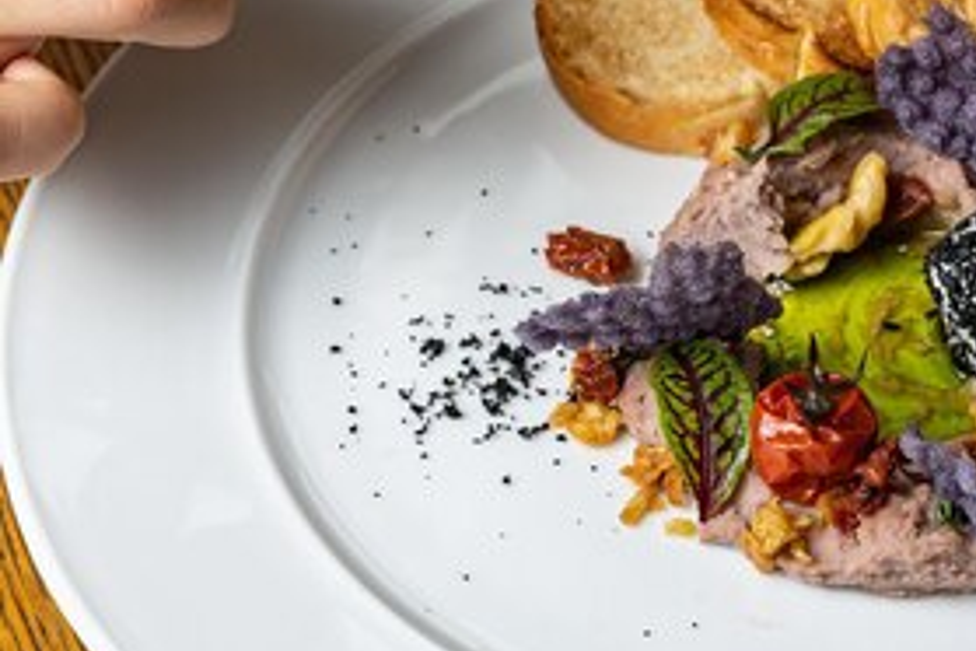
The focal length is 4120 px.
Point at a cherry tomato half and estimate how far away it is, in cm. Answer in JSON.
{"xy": [809, 432], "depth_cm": 69.9}
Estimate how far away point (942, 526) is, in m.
0.690
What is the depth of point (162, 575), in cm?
69.7
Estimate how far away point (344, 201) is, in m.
0.781
